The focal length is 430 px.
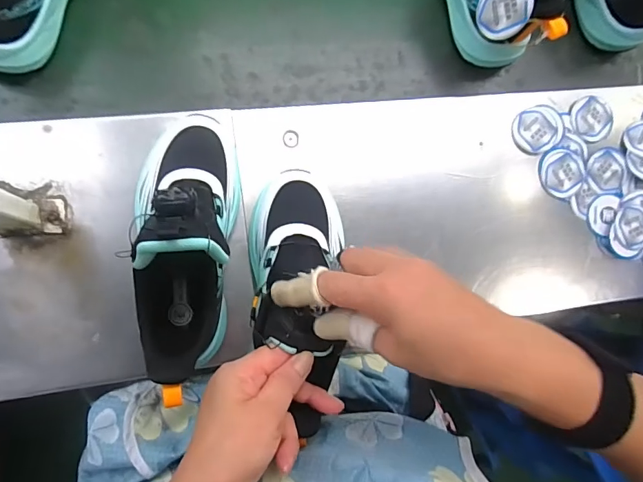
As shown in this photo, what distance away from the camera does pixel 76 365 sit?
1.180 feet

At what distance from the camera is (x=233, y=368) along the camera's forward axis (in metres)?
0.28

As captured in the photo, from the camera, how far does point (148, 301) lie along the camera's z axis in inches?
12.48

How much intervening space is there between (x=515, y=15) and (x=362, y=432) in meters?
0.39

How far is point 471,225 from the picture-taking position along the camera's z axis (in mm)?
458

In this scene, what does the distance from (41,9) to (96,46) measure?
5.6cm

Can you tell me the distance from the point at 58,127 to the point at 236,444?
1.025ft

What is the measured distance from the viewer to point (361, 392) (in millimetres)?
416

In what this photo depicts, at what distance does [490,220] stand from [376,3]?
0.26 m

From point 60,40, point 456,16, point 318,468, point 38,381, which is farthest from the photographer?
point 456,16

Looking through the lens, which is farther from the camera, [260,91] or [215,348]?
[260,91]

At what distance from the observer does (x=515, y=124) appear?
476 millimetres

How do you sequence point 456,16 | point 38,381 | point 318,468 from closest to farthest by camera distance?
point 318,468
point 38,381
point 456,16

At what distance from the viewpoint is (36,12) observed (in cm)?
36.1

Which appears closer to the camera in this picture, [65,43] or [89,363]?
[89,363]

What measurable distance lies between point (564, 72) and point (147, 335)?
1.706ft

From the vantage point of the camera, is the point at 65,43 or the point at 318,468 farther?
the point at 65,43

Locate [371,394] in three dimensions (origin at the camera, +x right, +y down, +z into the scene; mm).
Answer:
(48, 152, 417)

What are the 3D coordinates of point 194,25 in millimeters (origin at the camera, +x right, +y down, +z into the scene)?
(-128, -214, 438)

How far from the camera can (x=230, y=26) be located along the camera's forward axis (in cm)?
44.4

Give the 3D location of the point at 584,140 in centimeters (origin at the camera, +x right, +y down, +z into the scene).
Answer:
(27.8, -10.5, 48.2)

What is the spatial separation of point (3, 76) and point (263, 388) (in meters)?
0.37

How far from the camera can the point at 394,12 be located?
482mm
